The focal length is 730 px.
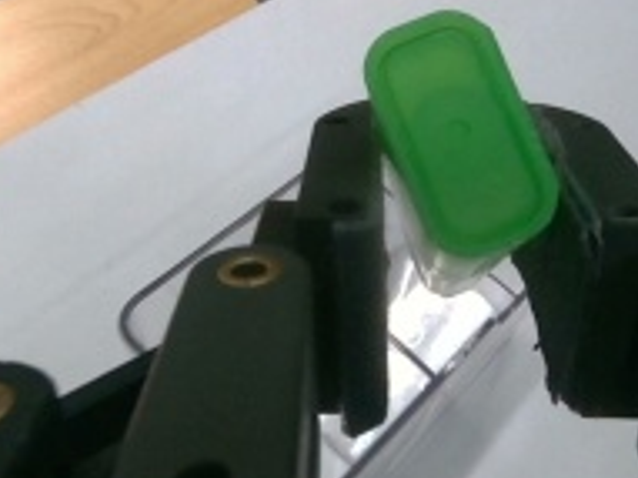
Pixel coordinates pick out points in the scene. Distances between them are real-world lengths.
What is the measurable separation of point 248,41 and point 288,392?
0.308m

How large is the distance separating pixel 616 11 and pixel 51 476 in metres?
0.407

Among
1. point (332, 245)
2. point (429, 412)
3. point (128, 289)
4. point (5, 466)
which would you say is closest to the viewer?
point (5, 466)

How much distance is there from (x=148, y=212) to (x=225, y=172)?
35 mm

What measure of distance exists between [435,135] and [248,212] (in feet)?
0.688

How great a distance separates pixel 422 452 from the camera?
25.0 cm

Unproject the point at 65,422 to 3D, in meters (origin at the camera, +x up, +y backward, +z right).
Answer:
(-0.017, -0.071, -0.024)

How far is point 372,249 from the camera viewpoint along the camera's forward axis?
86mm

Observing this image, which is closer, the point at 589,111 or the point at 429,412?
the point at 429,412

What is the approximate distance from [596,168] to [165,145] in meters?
0.244

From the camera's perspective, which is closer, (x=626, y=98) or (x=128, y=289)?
(x=128, y=289)

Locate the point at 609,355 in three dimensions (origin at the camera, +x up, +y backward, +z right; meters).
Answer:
(-0.015, -0.088, 0.037)

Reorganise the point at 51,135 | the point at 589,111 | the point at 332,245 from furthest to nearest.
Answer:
1. the point at 589,111
2. the point at 51,135
3. the point at 332,245

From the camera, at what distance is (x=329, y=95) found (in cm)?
33.7

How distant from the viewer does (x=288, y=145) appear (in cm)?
31.9

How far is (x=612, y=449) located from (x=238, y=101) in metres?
0.212

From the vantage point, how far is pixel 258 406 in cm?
6.3

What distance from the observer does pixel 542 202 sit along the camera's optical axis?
0.091 m

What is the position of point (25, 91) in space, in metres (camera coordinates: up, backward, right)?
(0.067, -0.349, -0.133)

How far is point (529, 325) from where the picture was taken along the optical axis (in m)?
0.280

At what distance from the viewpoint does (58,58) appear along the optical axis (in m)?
0.361

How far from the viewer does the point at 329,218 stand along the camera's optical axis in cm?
8.5

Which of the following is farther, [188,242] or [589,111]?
[589,111]
